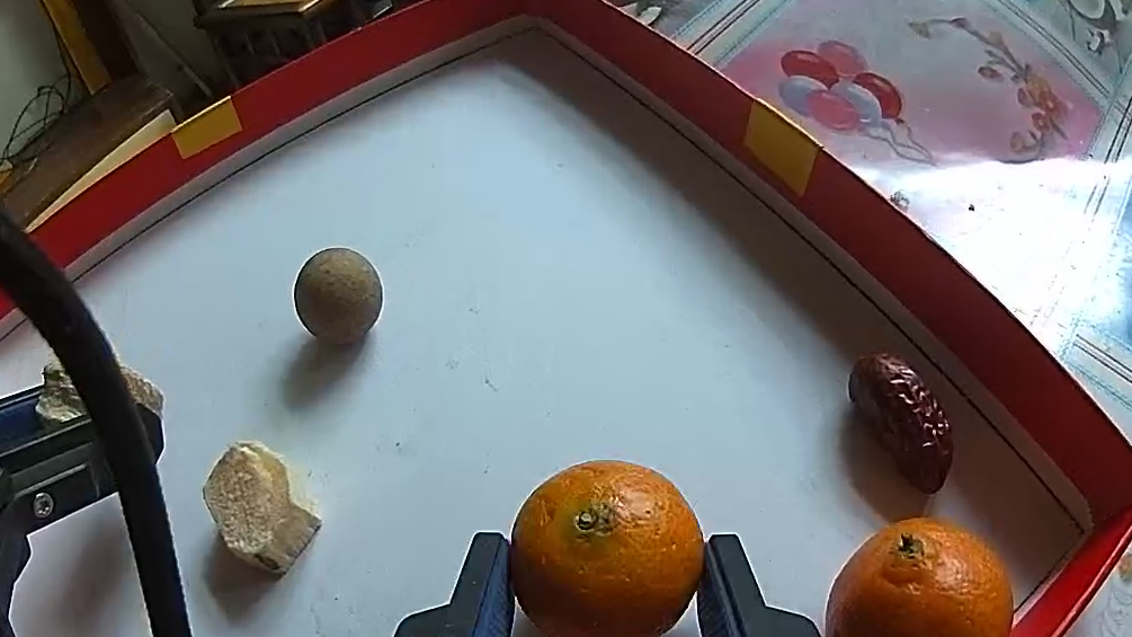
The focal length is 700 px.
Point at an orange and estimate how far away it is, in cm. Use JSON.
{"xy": [607, 554], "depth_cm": 10.7}
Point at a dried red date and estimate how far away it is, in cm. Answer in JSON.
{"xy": [902, 422], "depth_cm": 13.4}
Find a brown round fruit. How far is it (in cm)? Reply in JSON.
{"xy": [339, 294], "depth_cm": 15.6}
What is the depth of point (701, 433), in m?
0.150
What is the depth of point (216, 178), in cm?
21.8
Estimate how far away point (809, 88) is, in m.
0.222
